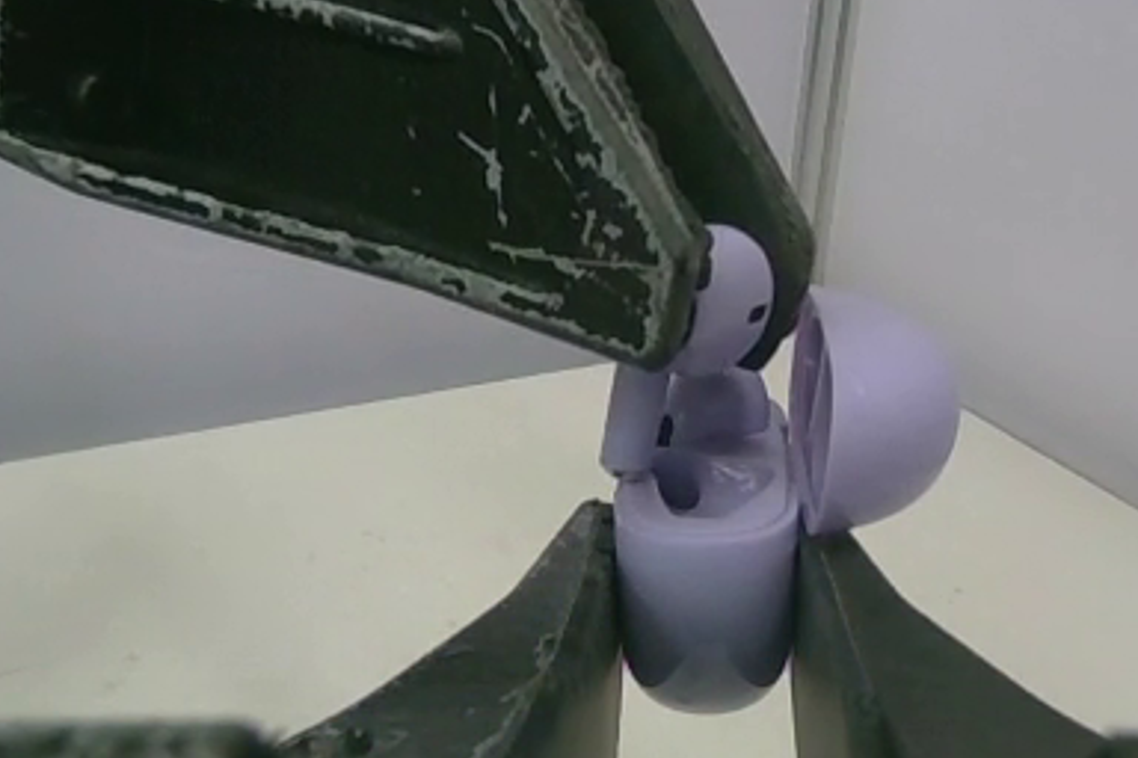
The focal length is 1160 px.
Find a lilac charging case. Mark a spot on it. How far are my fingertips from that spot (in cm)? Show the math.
Where the fingertips would meet: pixel (710, 530), depth ~ 14.9 cm
Lilac charging case: pixel (748, 475), depth ~ 12.8 cm
Ahead = object depth - fingertip depth = 12.8 - 14.9 = -2.1 cm
Right of the fingertips ~ 0.4 cm
Down from the fingertips ~ -0.9 cm
Total distance = sqrt(ahead**2 + right**2 + down**2) = sqrt((-2.1)**2 + 0.4**2 + (-0.9)**2) = 2.3 cm
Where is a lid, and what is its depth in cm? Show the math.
Location: (872, 383)
Edge pixels: (874, 303), (874, 522)
Apparent size = 522 - 303 = 219 px
Real size ~ 2.5 cm
Depth = focal length * real size / apparent size = 1160 * 2.5 / 219 = 13.2 cm
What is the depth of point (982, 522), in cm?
71.4
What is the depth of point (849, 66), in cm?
94.7
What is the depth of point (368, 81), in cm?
11.4
